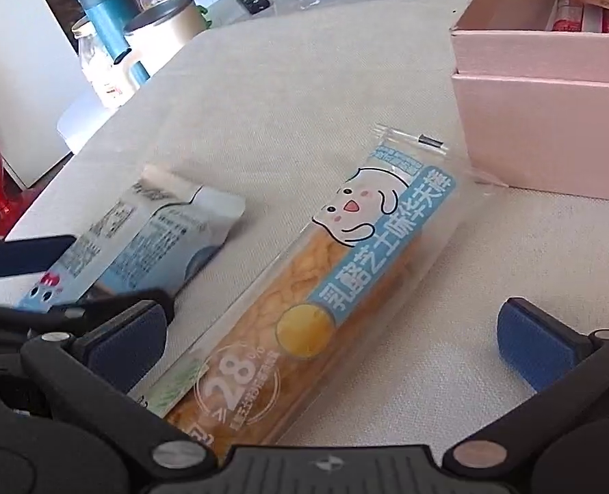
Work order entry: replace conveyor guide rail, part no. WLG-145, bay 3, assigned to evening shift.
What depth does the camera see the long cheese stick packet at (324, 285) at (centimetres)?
15.1
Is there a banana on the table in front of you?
No, I don't see one.
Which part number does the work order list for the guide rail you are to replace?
The work order lists part number WLG-145.
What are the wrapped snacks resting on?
A table with a white cloth
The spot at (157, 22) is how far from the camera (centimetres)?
48.5
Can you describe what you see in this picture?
Two packaged items lie on a cloth-covered table between dark gripper fingers, with a pink box at the right and some containers in the background.
